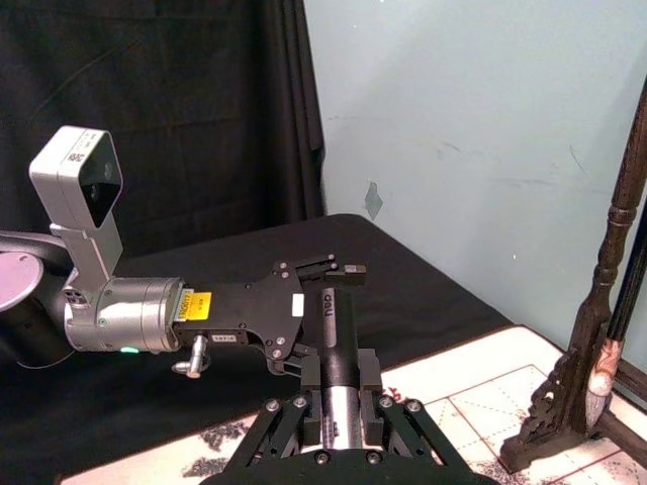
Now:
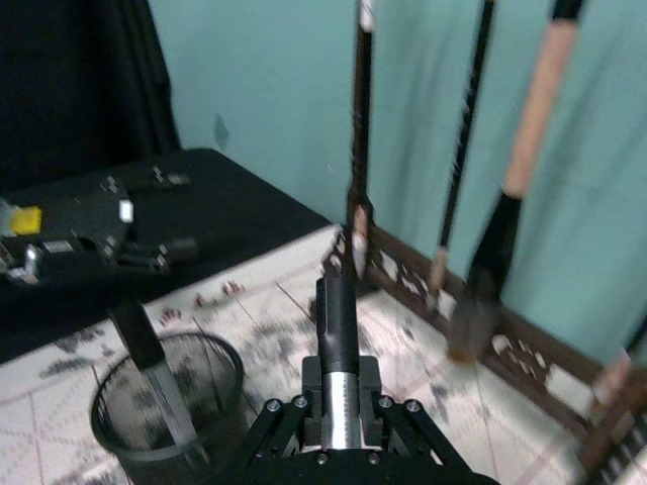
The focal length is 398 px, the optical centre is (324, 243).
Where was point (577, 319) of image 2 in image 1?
out of view
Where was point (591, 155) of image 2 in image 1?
out of view
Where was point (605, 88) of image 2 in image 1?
out of view
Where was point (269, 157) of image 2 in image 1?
[428, 235]
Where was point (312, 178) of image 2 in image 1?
[483, 268]
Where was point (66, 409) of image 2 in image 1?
out of view
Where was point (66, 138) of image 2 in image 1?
[223, 196]
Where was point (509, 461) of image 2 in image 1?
out of view
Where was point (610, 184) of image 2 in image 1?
out of view
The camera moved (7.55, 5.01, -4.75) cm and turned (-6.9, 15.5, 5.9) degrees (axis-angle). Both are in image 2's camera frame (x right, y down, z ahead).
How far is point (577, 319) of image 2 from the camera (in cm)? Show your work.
Same point in image 1: out of view, so can't triangulate
Depth ≈ 34.4 cm
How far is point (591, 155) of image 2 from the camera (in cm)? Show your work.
Same point in image 1: out of view, so can't triangulate
Depth ≈ 29.2 cm
